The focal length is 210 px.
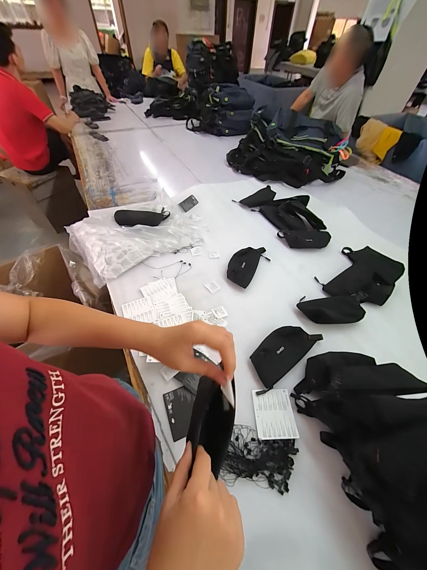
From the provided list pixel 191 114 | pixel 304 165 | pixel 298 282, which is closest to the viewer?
pixel 298 282

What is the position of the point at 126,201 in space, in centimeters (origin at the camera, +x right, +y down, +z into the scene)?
(-43.6, -41.9, 104.3)

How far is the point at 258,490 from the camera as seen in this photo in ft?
1.300

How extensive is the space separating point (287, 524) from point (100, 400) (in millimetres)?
403

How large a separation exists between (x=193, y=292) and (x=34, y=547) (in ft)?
1.911

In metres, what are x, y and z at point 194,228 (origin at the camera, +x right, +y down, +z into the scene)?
(-0.075, -0.227, 0.840)

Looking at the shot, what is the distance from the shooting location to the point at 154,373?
0.523 m

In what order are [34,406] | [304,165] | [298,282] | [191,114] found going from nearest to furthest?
1. [34,406]
2. [298,282]
3. [304,165]
4. [191,114]

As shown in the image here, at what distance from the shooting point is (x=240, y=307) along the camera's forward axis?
26.06 inches

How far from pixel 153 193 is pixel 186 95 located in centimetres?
171.6

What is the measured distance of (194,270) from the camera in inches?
29.49

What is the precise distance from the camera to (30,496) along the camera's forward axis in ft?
0.515

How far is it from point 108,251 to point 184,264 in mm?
263

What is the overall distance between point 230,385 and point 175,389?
0.977 ft

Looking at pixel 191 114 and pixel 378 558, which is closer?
pixel 378 558

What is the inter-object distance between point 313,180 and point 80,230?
1.329m

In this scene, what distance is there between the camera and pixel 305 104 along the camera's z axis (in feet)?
6.688

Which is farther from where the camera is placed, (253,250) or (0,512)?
(253,250)

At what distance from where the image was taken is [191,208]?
99.1 cm

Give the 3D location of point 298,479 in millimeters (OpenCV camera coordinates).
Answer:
(169, 384, 412)

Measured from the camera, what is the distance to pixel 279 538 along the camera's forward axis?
35.9 cm

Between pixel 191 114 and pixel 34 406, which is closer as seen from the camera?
pixel 34 406

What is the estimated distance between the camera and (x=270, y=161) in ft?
4.128
